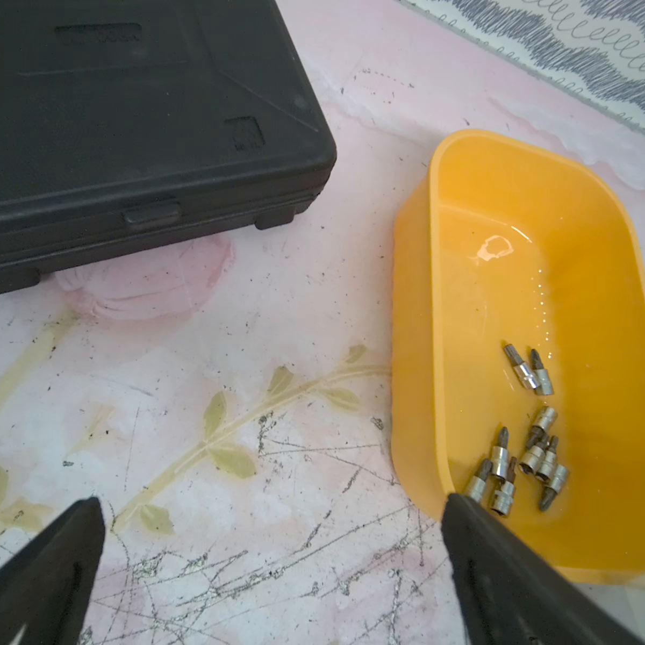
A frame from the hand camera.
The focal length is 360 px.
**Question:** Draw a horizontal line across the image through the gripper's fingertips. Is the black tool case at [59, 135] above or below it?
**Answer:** above

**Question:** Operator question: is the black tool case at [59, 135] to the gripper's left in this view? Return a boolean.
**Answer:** true

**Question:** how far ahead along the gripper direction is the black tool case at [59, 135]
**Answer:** 12.7 cm

